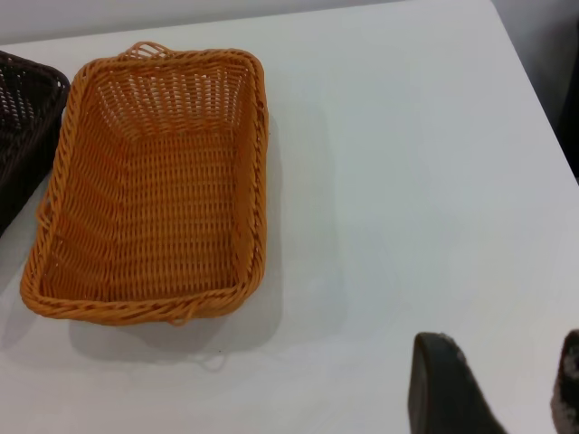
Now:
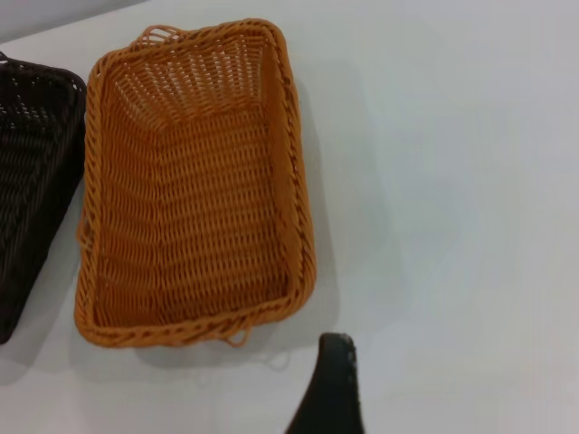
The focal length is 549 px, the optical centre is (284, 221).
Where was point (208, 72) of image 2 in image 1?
[188, 92]
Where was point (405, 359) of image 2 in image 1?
[337, 372]
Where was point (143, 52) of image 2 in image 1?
[130, 63]
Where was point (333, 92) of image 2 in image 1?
[300, 129]
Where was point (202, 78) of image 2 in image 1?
[181, 96]
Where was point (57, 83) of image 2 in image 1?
[42, 78]
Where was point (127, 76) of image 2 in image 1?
[110, 83]
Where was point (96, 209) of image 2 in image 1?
[59, 193]
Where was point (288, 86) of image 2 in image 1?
[261, 109]
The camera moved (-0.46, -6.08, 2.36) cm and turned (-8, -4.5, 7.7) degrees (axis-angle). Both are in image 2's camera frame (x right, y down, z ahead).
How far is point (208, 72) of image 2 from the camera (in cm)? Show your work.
Same point in image 1: (188, 92)
Lens distortion: small
Without the rotation = (188, 92) rotated by (8, 4.5, -7.7) degrees = (207, 22)
Shift in y = 22 - 72 = -50 px
Pixels from centre = 22 - 221 = -199 px
Depth = (focal length * move down - pixels from centre * move ahead) / shift = (549 * (-6.08) - (-199) * 2.36) / (-50) = (-3337.92 - (-469.64)) / (-50) = -2868.28 / (-50) = 57.4 cm
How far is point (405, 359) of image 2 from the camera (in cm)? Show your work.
Same point in image 1: (337, 372)
Lens distortion: small
Without the rotation = (337, 372) rotated by (8, 4.5, -7.7) degrees = (393, 282)
Shift in y = 282 - 359 = -77 px
Pixels from centre = 282 - 221 = 61 px
Depth = (focal length * move down - pixels from centre * move ahead) / shift = (549 * (-6.08) - 61 * 2.36) / (-77) = (-3337.92 - 143.96) / (-77) = -3481.88 / (-77) = 45.2 cm
